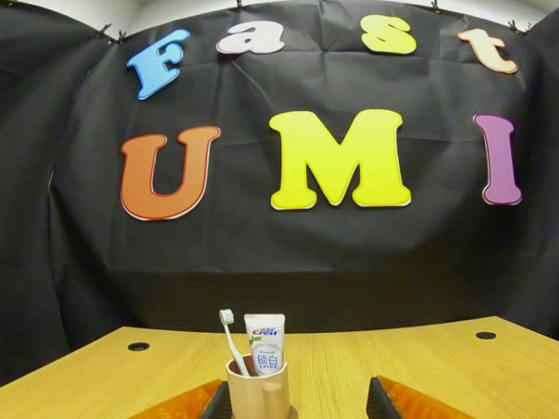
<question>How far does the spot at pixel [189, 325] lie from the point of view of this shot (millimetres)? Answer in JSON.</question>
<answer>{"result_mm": 687}</answer>
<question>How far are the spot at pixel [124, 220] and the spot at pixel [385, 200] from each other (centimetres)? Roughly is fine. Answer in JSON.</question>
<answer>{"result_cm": 67}</answer>
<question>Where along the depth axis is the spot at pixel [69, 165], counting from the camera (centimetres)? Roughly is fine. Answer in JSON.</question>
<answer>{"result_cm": 72}</answer>
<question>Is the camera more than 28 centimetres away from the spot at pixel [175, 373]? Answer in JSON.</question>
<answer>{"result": true}</answer>
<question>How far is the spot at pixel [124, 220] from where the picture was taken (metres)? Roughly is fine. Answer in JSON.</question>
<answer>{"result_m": 0.72}</answer>
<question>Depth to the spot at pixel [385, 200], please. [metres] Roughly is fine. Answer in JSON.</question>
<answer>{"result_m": 0.70}</answer>
